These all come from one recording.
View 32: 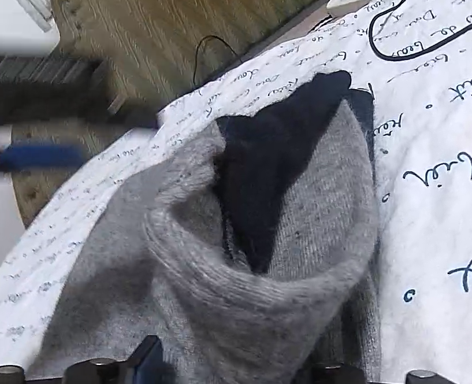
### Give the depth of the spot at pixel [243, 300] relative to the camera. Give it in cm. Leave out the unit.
11.1

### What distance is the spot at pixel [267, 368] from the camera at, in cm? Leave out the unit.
10.9

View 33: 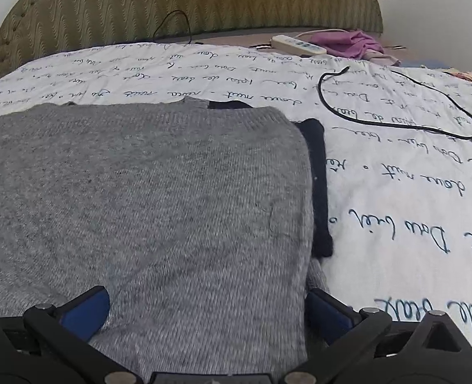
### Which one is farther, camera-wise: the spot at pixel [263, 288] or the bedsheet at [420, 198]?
bedsheet at [420, 198]

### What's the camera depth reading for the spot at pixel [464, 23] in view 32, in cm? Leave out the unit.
29.4

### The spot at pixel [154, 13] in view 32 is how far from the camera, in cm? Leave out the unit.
108.6

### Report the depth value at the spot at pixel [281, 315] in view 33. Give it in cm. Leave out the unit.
13.4

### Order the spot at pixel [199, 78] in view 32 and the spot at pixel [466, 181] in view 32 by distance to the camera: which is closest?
spot at pixel [466, 181] in view 32

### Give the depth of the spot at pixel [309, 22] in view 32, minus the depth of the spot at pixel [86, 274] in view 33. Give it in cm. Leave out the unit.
95.2

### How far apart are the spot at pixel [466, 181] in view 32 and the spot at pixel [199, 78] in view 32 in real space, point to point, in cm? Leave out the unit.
105.9

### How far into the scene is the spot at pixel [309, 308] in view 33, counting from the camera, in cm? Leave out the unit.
13.0

